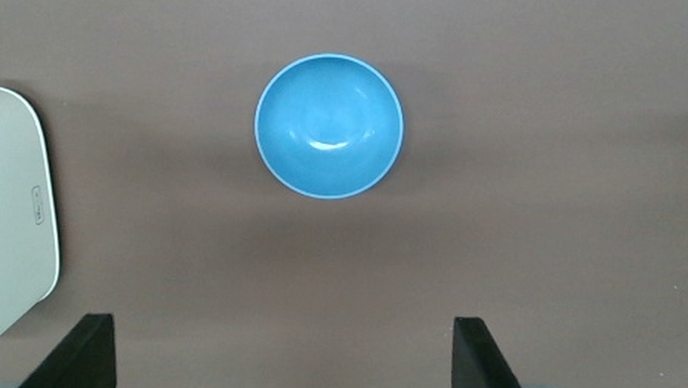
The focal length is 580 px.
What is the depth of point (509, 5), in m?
0.549
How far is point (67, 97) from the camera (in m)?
0.578
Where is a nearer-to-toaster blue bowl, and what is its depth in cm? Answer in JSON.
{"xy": [330, 128], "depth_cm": 56.0}
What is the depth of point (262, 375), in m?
0.618
